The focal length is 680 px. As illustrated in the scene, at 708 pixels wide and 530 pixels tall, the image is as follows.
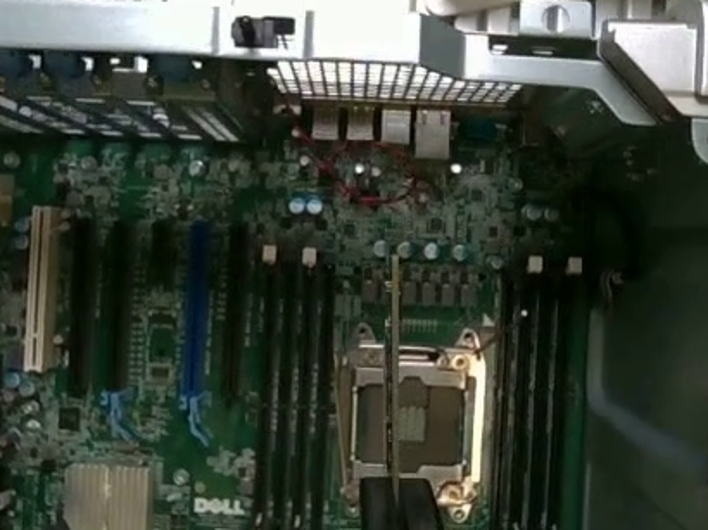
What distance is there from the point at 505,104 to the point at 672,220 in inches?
3.83

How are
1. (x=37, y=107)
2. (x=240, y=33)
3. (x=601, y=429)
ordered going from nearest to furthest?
(x=240, y=33)
(x=37, y=107)
(x=601, y=429)

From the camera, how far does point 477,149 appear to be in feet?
1.20

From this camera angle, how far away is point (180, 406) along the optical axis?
352 millimetres

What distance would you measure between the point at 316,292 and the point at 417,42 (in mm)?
178

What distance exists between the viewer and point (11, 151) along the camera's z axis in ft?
1.19

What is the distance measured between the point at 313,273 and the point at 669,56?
0.666ft

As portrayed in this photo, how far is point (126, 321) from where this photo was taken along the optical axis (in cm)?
36.3

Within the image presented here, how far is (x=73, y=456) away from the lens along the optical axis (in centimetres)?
36.5

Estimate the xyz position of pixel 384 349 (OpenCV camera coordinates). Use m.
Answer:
(0.016, 0.044, 0.359)

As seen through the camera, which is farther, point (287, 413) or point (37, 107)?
point (287, 413)

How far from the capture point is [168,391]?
0.36m

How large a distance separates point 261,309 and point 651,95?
22.0 cm

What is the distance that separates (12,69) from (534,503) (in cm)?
32.0

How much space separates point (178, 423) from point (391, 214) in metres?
0.16

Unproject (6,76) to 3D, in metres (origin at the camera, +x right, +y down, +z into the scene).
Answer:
(-0.131, -0.071, 0.251)

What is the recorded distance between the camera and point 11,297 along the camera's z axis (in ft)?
1.19

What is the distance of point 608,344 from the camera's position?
0.35 m

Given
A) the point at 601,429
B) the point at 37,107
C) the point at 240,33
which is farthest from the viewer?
the point at 601,429

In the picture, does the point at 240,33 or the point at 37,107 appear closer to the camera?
the point at 240,33

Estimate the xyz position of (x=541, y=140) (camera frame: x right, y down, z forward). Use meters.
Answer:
(0.094, -0.063, 0.342)

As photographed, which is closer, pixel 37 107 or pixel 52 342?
pixel 37 107

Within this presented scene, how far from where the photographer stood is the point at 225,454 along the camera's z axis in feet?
1.20
